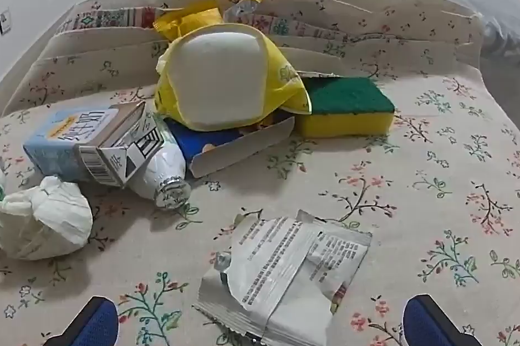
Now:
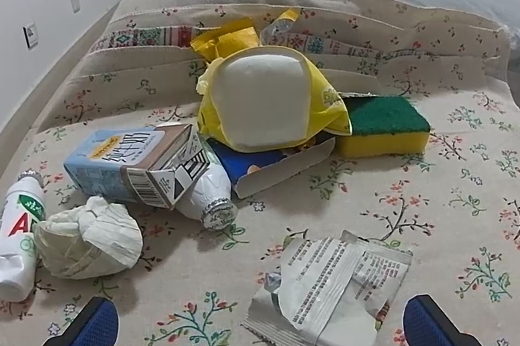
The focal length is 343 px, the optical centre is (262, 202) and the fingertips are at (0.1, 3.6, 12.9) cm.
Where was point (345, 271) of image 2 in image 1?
[298, 251]
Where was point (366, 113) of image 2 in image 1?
[328, 93]
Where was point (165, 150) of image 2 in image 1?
[117, 127]
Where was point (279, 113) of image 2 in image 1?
[235, 91]
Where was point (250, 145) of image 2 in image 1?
[206, 123]
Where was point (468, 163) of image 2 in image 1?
[434, 145]
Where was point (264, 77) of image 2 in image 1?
[221, 55]
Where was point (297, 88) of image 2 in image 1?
[254, 65]
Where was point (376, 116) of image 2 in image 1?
[338, 96]
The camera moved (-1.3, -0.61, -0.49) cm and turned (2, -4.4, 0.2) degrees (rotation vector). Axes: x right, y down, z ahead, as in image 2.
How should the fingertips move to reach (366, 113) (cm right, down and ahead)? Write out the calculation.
In image 1: (328, 93)
Lens distortion: too large to triangulate
Depth by eye ≈ 27.9 cm
Right of the camera ≈ 9.0 cm
Down from the camera ≈ -7.7 cm
From the fingertips = (right, down, depth) - fingertips = (9.0, -7.7, 27.9) - (0.1, 3.6, 12.9) = (8.9, -11.3, 15.0) cm
Would the fingertips close on that exact spot? no
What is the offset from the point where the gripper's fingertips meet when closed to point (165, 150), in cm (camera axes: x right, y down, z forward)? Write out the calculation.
In image 1: (117, 127)
Lens distortion: too large to triangulate
Depth by eye ≈ 19.8 cm
Right of the camera ≈ -5.8 cm
Down from the camera ≈ -3.1 cm
From the fingertips = (right, down, depth) - fingertips = (-5.8, -3.1, 19.8) - (0.1, 3.6, 12.9) = (-5.9, -6.7, 6.9) cm
Would the fingertips close on that exact spot? no
